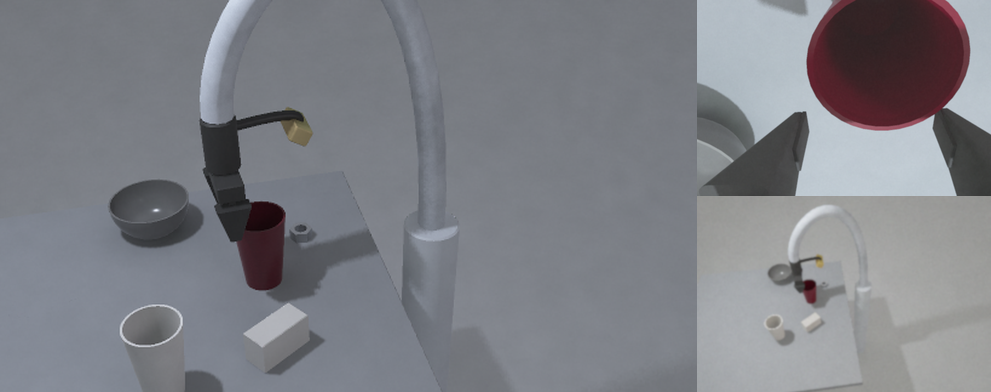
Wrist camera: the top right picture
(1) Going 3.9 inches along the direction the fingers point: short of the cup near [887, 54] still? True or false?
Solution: false
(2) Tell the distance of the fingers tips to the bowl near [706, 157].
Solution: 24.5 centimetres in a straight line.
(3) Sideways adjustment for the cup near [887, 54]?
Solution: 1.6 centimetres to the right, roughly.
